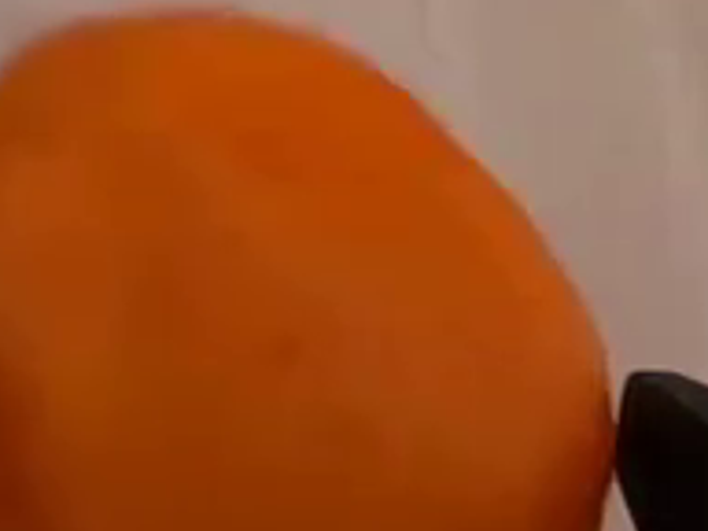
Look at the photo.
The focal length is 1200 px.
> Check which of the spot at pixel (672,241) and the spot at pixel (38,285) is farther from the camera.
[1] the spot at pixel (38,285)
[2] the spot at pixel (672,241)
[2]
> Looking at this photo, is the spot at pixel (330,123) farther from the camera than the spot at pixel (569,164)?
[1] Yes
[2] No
[2]
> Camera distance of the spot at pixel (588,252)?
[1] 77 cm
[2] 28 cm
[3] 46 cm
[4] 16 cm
[4]
